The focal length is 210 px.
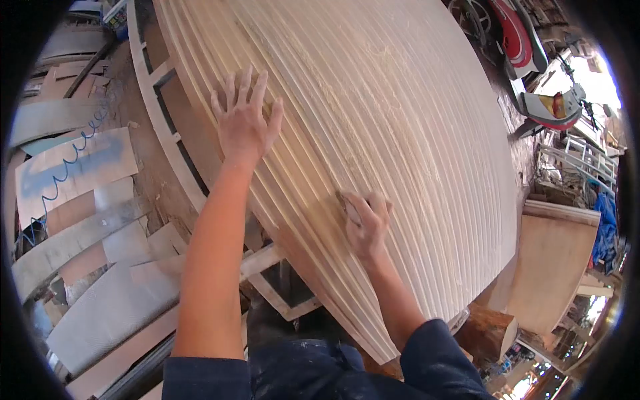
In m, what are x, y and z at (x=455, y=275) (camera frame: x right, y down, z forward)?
(0.409, 0.225, 0.492)

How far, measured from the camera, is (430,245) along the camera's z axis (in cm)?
44.7

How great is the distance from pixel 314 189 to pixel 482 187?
18.49 inches

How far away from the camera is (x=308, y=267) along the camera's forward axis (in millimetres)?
407

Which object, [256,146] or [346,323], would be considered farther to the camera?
[346,323]

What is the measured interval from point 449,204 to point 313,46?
0.461m

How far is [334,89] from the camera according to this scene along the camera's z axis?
33.8 centimetres

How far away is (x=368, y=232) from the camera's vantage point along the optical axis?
334 millimetres

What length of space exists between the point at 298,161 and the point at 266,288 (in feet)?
1.064

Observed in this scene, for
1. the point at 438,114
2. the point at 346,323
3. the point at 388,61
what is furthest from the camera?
the point at 346,323

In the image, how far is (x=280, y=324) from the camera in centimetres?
55.2

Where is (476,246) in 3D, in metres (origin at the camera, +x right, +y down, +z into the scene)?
(0.478, 0.138, 0.484)

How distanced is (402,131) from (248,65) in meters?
0.325

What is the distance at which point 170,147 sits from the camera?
1.168 feet

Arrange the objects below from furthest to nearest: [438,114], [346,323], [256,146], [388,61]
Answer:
[346,323] > [438,114] > [388,61] > [256,146]

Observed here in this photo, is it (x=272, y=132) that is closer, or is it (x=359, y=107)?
(x=272, y=132)

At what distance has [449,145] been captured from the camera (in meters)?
0.396

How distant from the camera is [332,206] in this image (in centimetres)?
38.4

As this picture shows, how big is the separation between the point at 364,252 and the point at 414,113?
298mm

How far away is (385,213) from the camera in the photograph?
33.8cm

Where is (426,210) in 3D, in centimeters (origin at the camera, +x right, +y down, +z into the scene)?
(23.9, 2.1, 42.0)

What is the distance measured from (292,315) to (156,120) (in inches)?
23.78
